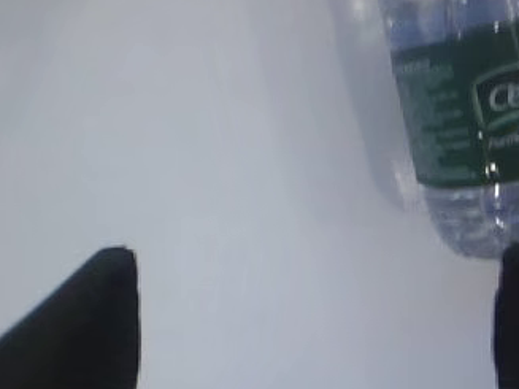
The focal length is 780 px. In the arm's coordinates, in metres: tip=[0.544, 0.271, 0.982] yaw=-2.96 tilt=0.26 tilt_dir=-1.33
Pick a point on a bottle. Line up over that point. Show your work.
Bottle: pixel (494, 138)
Going straight down, the gripper lands at: (317, 119)
Error right in the picture ≈ 0.059 m
Error up in the picture ≈ 0.002 m
Picture right, in the arm's axes = (cos(yaw), sin(yaw)) = (cos(-2.96), sin(-2.96)) = (-0.984, -0.181)
Picture up, in the arm's axes = (-sin(yaw), cos(yaw)) = (0.181, -0.984)
Move = error right * picture right + error up * picture up = 0.059 * (-0.984, -0.181) + 0.002 * (0.181, -0.984) = (-0.058, -0.013) m
New position = tip + move = (0.544, 0.271) + (-0.058, -0.013) = (0.486, 0.258) m
Length of the move = sqrt((-0.058)^2 + (-0.013)^2) = 0.059 m
Lined up before moving (within 0.02 m)? 0.059 >= 0.02, so no
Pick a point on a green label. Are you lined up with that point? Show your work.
Green label: pixel (486, 105)
Going straight down, the gripper lands at: (317, 119)
Error right in the picture ≈ 0.056 m
Error up in the picture ≈ 0.013 m
Picture right, in the arm's axes = (cos(yaw), sin(yaw)) = (cos(-2.96), sin(-2.96)) = (-0.984, -0.181)
Picture up, in the arm's axes = (-sin(yaw), cos(yaw)) = (0.181, -0.984)
Move = error right * picture right + error up * picture up = 0.056 * (-0.984, -0.181) + 0.013 * (0.181, -0.984) = (-0.053, -0.023) m
New position = tip + move = (0.544, 0.271) + (-0.053, -0.023) = (0.491, 0.248) m
Length of the move = sqrt((-0.053)^2 + (-0.023)^2) = 0.058 m
Lined up (within 0.02 m)? 0.058 >= 0.02, so no
